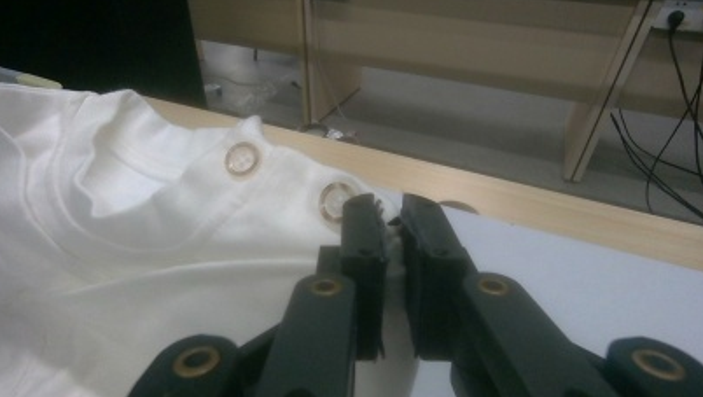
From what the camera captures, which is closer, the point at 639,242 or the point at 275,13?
the point at 639,242

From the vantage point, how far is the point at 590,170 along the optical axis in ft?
5.251

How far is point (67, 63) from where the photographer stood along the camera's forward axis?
39.02 inches

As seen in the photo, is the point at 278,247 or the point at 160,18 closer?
the point at 278,247

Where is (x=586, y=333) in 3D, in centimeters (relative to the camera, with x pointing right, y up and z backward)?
(14.9, -8.6, -23.8)

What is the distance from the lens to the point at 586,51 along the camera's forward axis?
1299 mm

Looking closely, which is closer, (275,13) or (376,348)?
(376,348)

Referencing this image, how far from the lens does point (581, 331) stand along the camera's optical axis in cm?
23.9

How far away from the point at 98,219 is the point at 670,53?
62.79 inches

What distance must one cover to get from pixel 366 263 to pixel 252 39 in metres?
1.895

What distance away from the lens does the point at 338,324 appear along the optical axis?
60mm

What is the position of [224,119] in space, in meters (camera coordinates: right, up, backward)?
(-0.171, 0.106, -0.516)

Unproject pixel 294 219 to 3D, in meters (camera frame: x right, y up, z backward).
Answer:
(-0.019, -0.007, -0.128)

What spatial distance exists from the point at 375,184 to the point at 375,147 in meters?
1.392

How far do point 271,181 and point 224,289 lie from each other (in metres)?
0.041

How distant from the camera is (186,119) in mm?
507

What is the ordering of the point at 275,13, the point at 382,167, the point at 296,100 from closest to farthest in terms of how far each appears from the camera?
the point at 382,167
the point at 275,13
the point at 296,100

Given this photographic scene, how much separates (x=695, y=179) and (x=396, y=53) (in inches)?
53.15

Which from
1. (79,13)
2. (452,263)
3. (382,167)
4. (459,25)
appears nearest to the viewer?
(452,263)

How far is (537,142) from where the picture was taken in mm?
1835

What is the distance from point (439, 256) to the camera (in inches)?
3.06

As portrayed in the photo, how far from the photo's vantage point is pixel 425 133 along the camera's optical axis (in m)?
1.884

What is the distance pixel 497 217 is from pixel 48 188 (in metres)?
0.334
